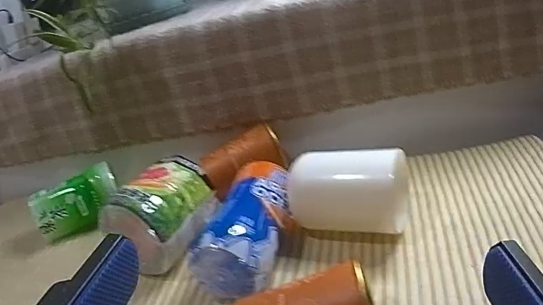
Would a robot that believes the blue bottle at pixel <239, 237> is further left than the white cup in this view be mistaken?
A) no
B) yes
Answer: A)
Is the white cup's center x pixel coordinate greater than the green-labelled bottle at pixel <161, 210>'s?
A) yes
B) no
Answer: A)
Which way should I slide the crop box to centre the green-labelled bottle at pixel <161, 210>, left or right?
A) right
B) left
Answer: B)
